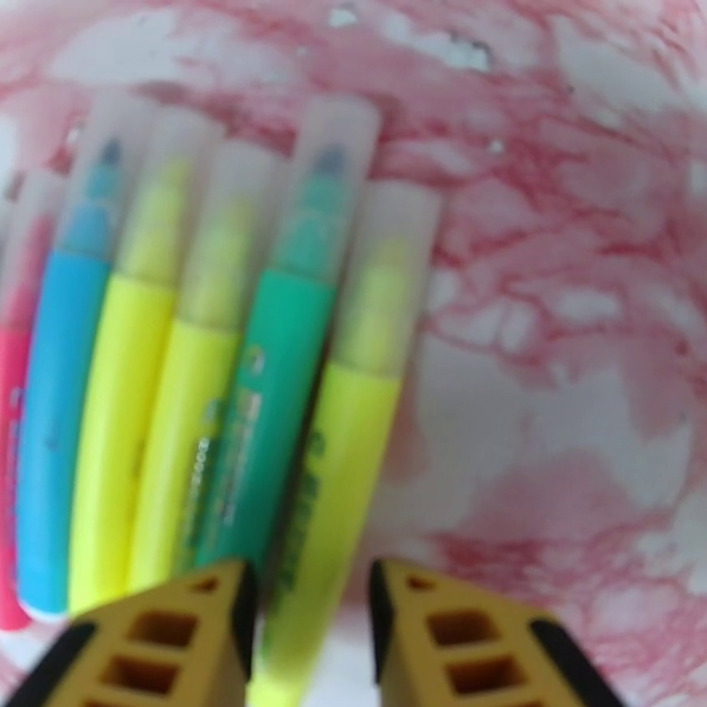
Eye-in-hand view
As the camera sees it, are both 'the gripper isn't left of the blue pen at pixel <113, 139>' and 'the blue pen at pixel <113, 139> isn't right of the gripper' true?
Yes.

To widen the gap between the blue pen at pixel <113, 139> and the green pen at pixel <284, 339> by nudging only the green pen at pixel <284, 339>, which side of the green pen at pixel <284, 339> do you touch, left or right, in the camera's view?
Left.

